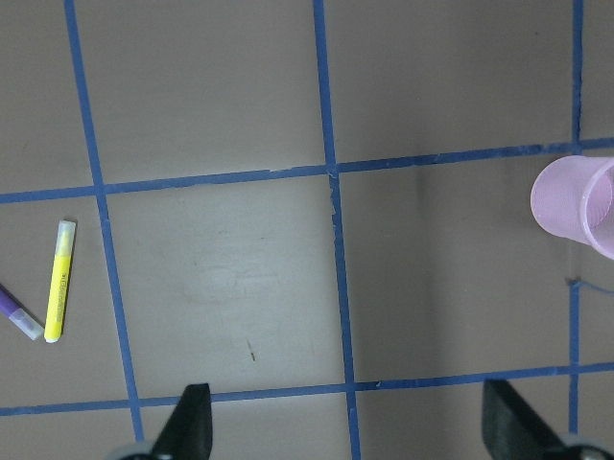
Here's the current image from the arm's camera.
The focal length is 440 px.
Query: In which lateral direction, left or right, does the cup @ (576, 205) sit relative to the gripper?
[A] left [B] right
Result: B
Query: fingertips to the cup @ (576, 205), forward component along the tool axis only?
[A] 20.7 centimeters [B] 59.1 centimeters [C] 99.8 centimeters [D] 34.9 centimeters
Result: A
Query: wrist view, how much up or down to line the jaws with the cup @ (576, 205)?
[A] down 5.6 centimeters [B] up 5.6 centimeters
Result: B
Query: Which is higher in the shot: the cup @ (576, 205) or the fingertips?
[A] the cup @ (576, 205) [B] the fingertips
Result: A
